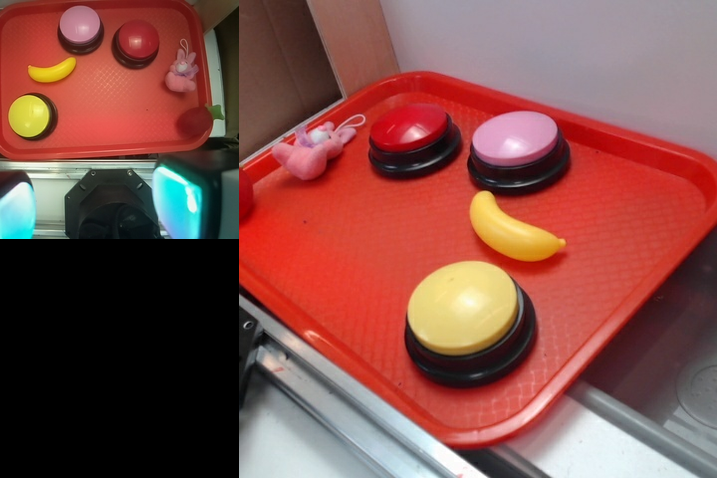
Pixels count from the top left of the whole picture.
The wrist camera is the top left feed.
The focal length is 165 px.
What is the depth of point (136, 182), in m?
0.285
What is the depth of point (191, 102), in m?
0.309
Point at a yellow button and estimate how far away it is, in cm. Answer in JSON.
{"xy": [30, 116], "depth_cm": 27.0}
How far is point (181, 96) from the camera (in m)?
0.309
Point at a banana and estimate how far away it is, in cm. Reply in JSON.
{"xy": [52, 70], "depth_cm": 28.2}
